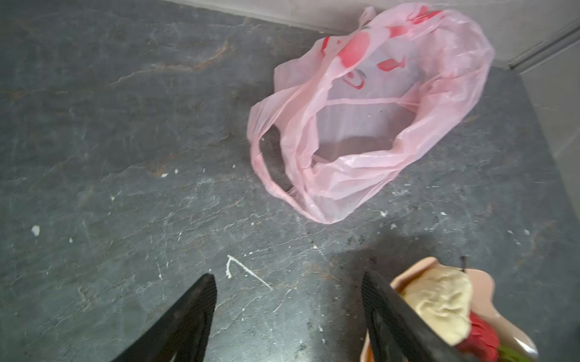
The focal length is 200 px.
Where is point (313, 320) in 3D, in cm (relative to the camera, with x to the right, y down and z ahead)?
(3.1, 17.8, 26.2)

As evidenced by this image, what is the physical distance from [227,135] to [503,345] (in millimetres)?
459

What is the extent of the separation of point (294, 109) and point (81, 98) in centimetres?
27.3

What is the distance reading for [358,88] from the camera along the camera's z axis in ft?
1.26

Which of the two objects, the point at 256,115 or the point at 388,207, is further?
the point at 388,207

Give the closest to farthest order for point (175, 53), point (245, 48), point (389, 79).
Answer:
point (175, 53) < point (245, 48) < point (389, 79)

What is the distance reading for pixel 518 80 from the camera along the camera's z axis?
1.771ft

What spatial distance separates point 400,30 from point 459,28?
103mm

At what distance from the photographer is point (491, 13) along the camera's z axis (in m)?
0.43

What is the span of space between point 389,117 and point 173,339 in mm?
422

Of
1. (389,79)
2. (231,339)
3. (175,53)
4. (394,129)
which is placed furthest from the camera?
(389,79)

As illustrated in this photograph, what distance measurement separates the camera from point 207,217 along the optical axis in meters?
0.26

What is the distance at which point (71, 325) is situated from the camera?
0.20 m

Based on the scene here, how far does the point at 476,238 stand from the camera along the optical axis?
0.36 metres

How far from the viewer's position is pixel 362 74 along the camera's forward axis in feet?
1.30

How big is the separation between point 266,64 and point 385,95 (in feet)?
0.77

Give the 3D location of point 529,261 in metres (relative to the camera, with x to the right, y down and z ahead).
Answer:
(0.455, 0.158, 0.384)

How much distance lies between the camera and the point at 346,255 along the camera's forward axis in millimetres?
295

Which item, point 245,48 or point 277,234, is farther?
point 245,48

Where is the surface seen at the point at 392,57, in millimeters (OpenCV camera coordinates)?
(200, -211, 393)

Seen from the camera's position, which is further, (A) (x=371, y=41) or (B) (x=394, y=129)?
(B) (x=394, y=129)

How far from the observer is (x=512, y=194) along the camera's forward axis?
1.375 ft

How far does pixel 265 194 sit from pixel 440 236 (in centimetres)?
30.9
